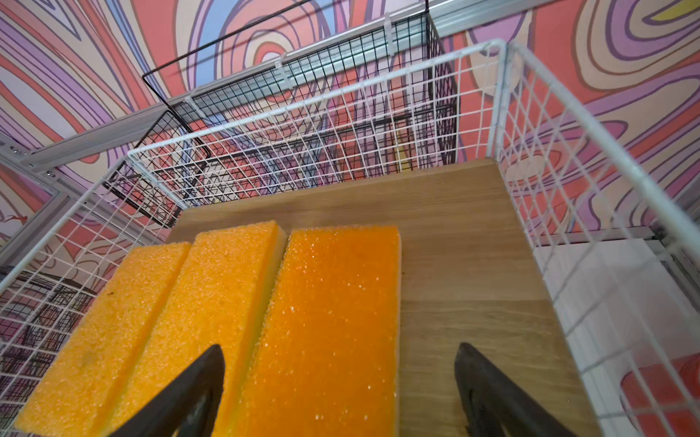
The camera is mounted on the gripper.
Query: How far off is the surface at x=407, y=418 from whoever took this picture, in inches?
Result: 4.1 inches.
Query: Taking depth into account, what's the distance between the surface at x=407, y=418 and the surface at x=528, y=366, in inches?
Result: About 2.1 inches, straight-line.
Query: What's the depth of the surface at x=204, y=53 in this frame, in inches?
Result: The surface at x=204, y=53 sits about 13.8 inches away.
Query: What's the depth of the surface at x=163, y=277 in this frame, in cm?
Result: Around 17.6 centimetres.
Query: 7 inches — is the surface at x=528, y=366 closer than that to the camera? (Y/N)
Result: Y
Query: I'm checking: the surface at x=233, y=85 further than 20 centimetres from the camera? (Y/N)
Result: Y
